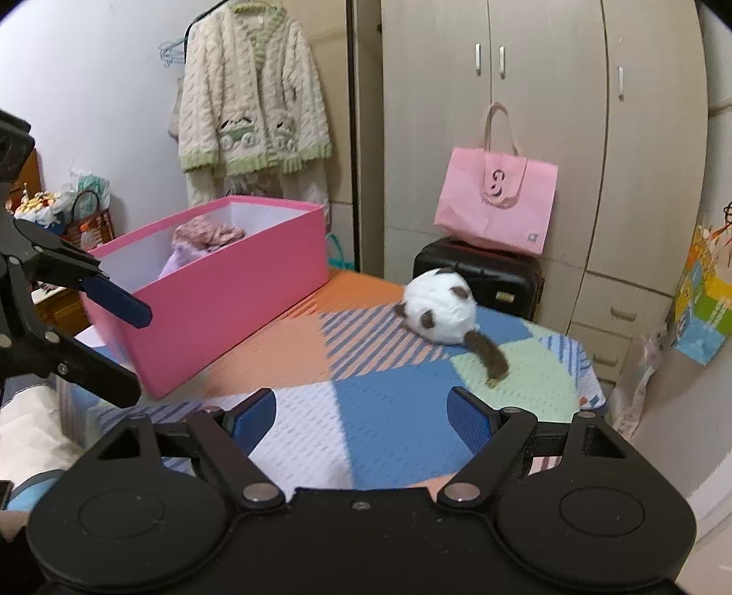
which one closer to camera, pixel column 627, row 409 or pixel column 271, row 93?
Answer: pixel column 627, row 409
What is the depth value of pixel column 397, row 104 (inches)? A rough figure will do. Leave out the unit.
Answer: 37
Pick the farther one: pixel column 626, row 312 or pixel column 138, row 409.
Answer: pixel column 626, row 312
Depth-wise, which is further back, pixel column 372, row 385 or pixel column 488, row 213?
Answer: pixel column 488, row 213
